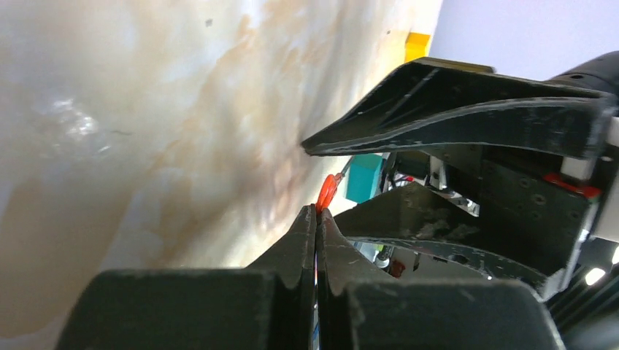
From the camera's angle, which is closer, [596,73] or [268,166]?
[268,166]

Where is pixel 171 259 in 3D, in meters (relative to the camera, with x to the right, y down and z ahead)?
(-0.045, 0.026, 0.098)

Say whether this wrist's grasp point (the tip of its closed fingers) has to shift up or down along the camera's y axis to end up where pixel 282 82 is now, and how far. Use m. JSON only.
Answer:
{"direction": "up", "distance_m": 0.058}

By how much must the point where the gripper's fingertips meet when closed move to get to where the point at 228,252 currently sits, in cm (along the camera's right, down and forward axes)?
(-3.6, 1.3, -1.7)

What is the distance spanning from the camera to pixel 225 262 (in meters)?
0.132

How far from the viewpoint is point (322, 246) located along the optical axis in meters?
0.095

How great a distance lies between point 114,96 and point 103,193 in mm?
22

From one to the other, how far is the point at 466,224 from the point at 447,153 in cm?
4.3

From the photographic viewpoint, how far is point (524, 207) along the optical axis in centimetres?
15.5

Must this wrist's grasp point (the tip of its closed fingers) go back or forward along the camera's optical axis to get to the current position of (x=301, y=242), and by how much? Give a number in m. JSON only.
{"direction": "back", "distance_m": 0.051}

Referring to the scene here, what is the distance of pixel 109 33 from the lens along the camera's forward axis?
0.199 ft

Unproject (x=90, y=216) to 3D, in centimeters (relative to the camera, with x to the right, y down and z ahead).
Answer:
(-4.9, 0.9, 6.9)

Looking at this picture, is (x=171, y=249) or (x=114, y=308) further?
(x=171, y=249)

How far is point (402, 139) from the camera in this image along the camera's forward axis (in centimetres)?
14.8

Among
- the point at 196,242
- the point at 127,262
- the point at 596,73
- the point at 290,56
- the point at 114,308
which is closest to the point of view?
the point at 114,308

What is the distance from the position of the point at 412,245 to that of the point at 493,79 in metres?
0.096

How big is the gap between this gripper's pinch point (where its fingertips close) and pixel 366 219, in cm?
5.8

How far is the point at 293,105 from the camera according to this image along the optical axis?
0.147 metres

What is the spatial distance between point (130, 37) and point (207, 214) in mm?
61

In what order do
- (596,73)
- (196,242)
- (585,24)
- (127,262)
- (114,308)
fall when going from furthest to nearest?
(585,24) → (596,73) → (196,242) → (127,262) → (114,308)

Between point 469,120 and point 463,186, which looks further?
point 463,186

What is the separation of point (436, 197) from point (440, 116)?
7.9 cm

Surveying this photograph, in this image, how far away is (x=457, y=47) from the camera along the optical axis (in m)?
0.753

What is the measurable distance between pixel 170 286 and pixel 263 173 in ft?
0.354

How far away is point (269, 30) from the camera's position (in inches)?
4.35

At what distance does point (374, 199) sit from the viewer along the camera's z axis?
211mm

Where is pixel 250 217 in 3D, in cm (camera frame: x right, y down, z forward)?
(-2.8, 1.9, 14.1)
